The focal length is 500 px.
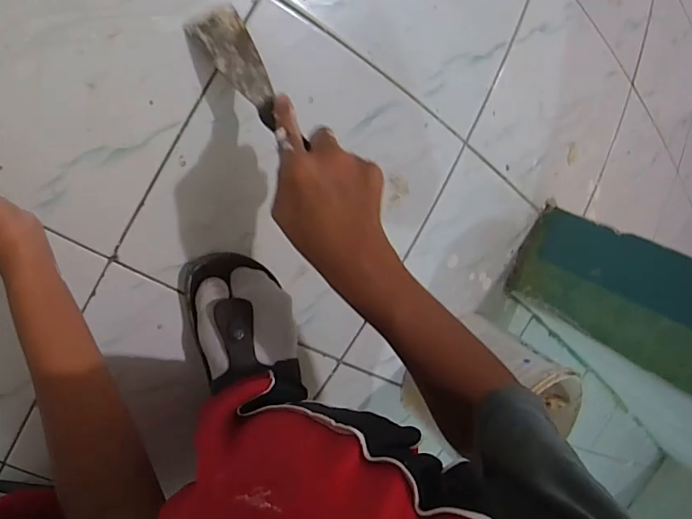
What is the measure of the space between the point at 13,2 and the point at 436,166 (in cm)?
47.3

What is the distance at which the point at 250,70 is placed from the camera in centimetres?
40.3

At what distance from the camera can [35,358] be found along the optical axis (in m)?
0.29

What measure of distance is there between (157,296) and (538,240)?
1.664 ft

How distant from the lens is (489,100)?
1.922ft

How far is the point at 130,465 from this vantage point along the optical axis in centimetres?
31.7

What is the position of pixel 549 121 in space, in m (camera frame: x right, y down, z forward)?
(0.298, -0.178, 0.649)

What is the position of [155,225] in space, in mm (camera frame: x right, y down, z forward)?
(-177, -30, 442)

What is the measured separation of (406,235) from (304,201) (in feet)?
0.83

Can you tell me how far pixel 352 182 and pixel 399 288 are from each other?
8.4 centimetres

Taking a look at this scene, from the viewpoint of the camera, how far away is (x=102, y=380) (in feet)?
1.04

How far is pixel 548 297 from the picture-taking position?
0.63 m

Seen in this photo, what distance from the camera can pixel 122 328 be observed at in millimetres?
460

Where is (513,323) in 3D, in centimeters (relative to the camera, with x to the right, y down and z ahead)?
(26.5, 10.1, 74.6)

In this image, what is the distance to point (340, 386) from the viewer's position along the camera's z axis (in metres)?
0.62

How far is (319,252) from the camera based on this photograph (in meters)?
0.36
